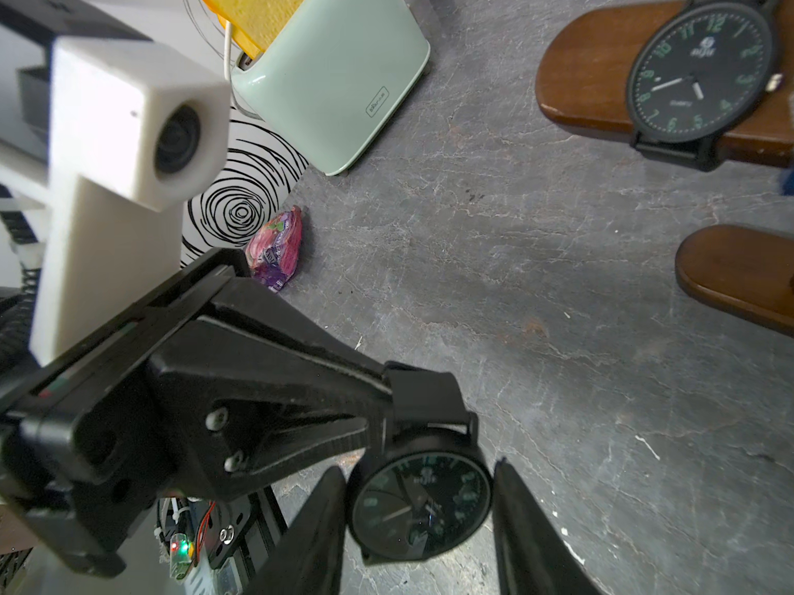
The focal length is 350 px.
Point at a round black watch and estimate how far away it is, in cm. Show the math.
Location: (704, 71)
Edge pixels: (663, 26), (760, 100)
Size in the image = √((760 - 663)² + (100 - 26)²) = 122 px
Actual size ≈ 3.9 cm
Depth = focal length × actual size / size in the image = 350 × 3.9 / 122 = 11.2 cm
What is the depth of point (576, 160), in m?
0.310
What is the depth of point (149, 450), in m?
0.109
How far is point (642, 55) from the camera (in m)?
0.125
